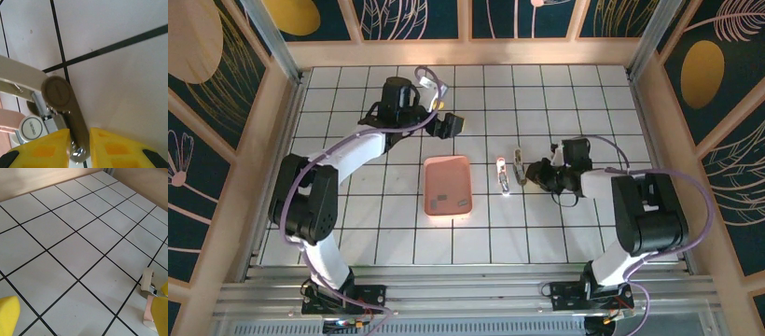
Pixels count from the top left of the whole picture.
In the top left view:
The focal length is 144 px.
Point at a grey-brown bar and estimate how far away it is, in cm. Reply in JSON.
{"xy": [74, 117], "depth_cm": 10.2}
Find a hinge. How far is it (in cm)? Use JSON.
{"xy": [44, 113], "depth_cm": 10.3}
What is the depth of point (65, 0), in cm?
10.3
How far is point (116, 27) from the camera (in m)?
0.080
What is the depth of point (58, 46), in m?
0.115
